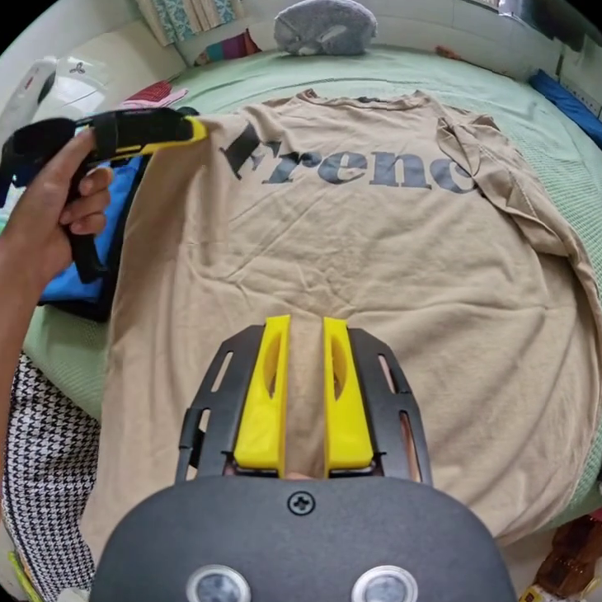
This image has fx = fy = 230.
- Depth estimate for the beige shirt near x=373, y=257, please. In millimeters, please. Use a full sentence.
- The camera's distance to the beige shirt near x=373, y=257 comes out to 184 millimeters.
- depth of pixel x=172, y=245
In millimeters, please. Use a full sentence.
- Measured from the camera, pixel x=172, y=245 is 240 millimeters away.
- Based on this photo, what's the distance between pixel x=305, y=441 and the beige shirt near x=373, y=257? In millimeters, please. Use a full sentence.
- Measured in 3D, the distance from pixel x=305, y=441 to the beige shirt near x=373, y=257 is 152 millimeters.
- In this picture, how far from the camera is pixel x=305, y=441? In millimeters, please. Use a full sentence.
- The range from the camera to pixel x=305, y=441 is 142 millimeters.
